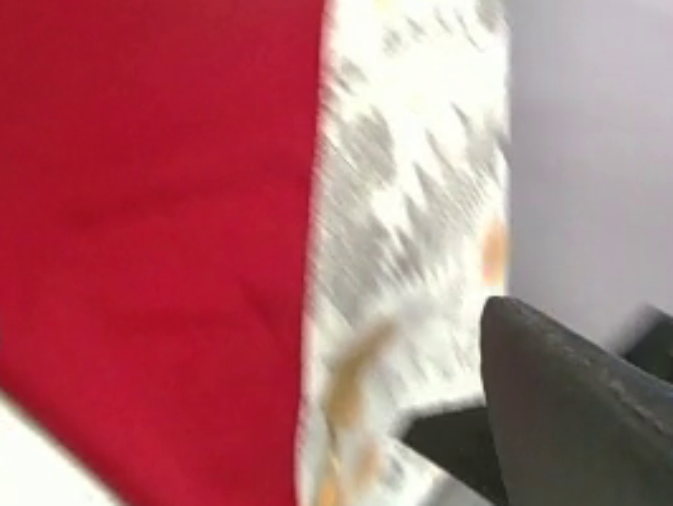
### How far is the surface at (570, 198) away from the surface at (421, 489)?
212mm

### How much farther away does the surface at (421, 489) sit than the surface at (264, 411)?
175mm

### I need to know which of the surface at (135, 302) and the surface at (456, 378) is farther from the camera.
The surface at (456, 378)

